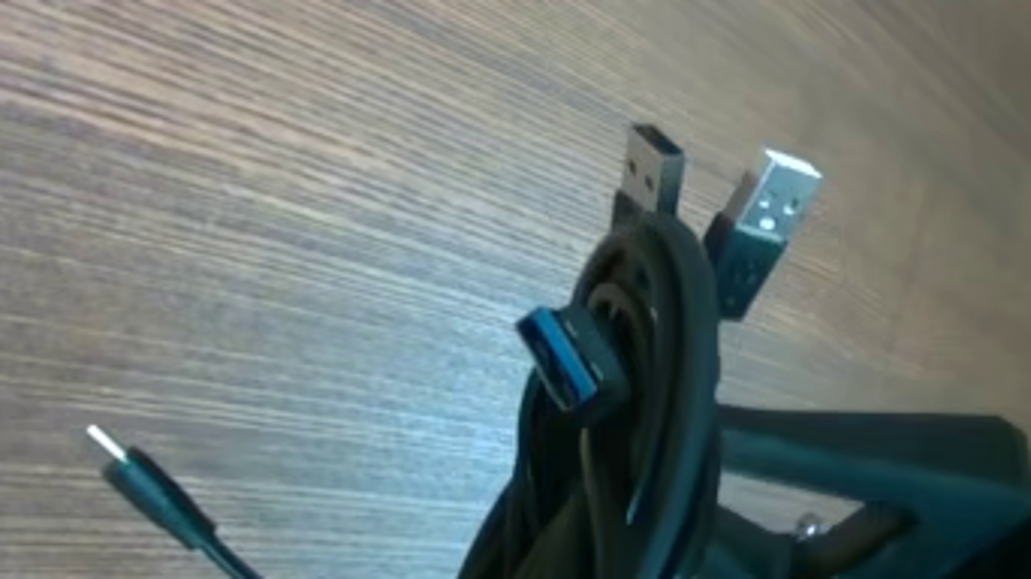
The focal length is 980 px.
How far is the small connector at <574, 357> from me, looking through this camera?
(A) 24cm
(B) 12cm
(B) 12cm
